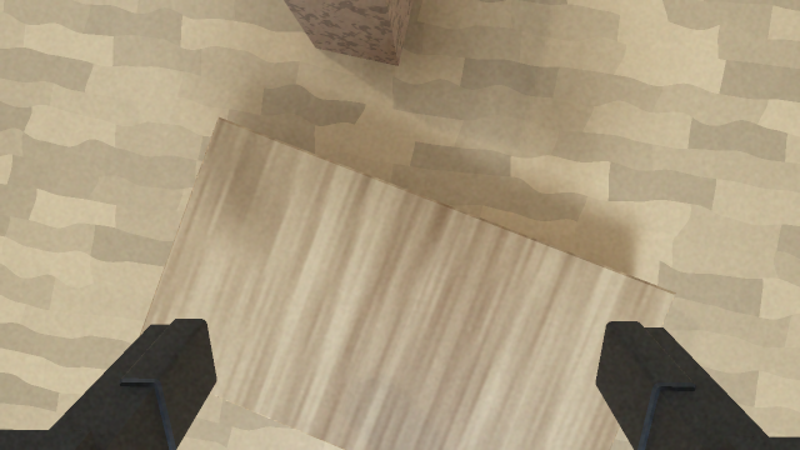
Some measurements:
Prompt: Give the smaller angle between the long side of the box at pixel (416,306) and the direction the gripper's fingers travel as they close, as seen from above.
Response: 21 deg

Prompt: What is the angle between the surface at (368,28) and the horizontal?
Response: 90 deg

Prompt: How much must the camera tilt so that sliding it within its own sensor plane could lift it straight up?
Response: 86 deg

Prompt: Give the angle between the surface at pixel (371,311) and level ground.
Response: 0 deg

